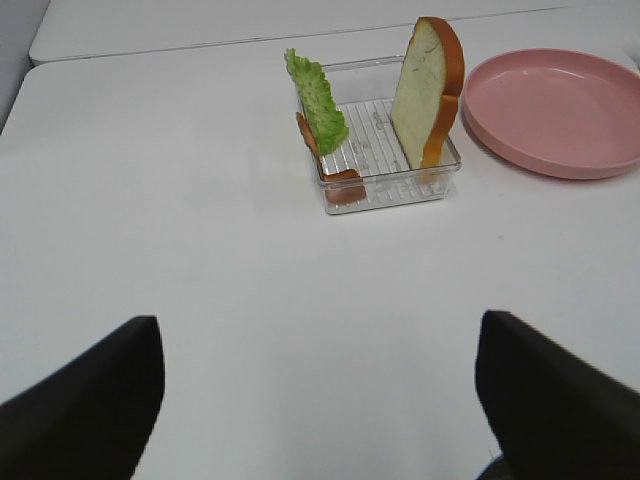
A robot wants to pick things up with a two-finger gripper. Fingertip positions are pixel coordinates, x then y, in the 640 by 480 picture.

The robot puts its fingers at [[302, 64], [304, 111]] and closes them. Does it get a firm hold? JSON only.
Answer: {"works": true}

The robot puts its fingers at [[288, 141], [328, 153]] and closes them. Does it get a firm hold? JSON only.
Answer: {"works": true}

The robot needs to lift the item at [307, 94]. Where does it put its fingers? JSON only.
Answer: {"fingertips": [[269, 77], [345, 97]]}

